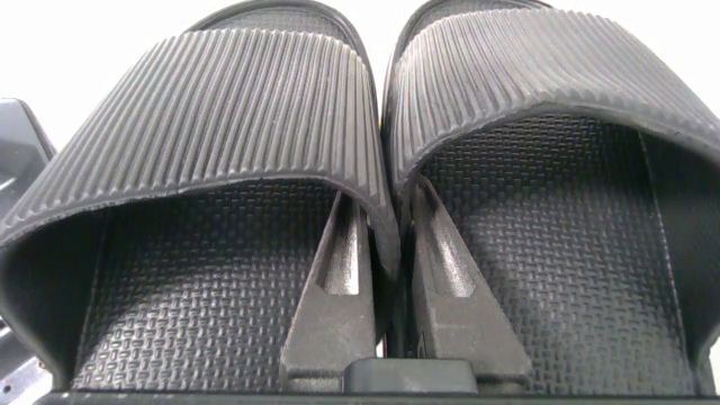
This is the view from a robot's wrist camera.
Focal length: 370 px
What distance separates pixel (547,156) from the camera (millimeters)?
about 152 mm

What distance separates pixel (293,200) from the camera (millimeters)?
about 119 mm

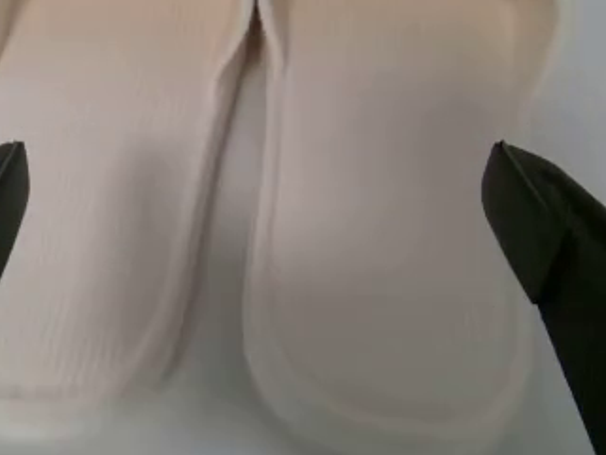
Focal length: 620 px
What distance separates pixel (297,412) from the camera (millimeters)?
about 182 mm

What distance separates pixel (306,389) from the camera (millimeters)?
about 184 mm

